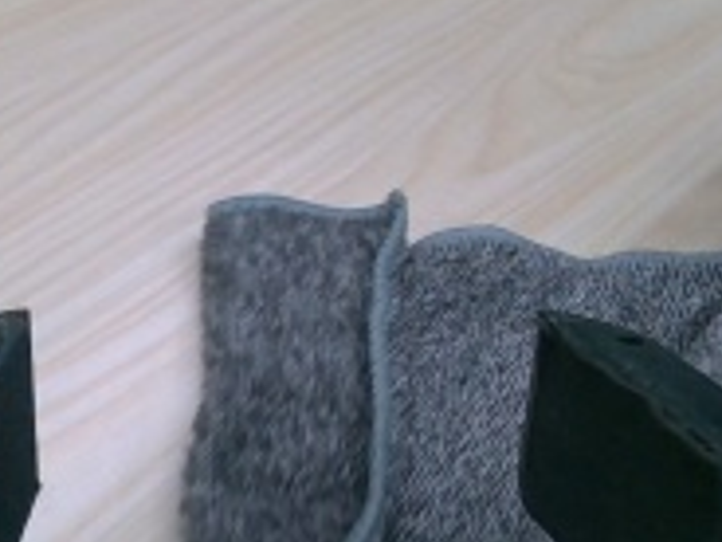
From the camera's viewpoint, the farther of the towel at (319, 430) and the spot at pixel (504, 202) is the spot at pixel (504, 202).
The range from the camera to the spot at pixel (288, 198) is 28.2 centimeters.
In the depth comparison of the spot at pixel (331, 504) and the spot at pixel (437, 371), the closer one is the spot at pixel (331, 504).
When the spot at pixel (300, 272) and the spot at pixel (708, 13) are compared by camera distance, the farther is the spot at pixel (708, 13).
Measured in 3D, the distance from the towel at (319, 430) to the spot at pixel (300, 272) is 5.4 centimeters.
